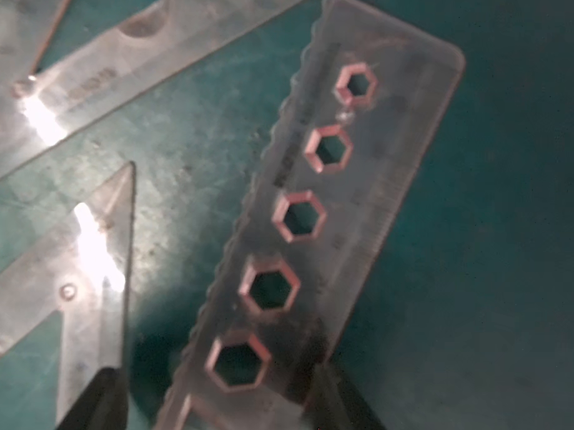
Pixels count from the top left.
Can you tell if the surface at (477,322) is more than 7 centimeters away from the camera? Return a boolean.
true
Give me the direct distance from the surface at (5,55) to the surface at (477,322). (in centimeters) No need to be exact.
12 centimeters
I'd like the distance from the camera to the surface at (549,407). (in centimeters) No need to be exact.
11 centimeters
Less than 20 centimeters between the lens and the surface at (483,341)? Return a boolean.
true
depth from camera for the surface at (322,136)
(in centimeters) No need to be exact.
10 centimeters
